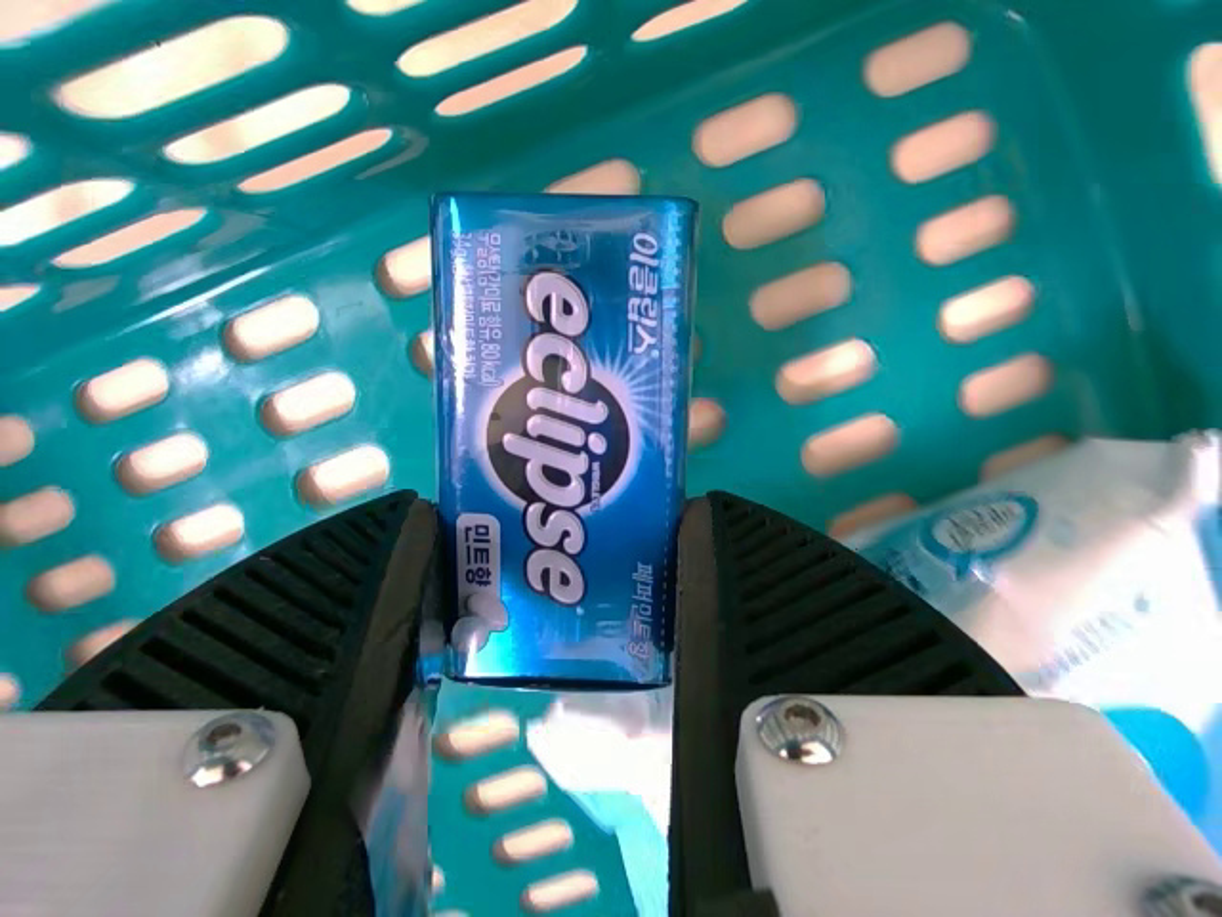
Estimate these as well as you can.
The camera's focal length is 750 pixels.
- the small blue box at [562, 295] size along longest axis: 0.074 metres.
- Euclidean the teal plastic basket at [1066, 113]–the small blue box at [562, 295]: 0.120 metres.
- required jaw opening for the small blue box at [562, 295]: 0.038 metres.
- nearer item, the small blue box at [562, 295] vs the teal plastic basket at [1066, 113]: The small blue box.
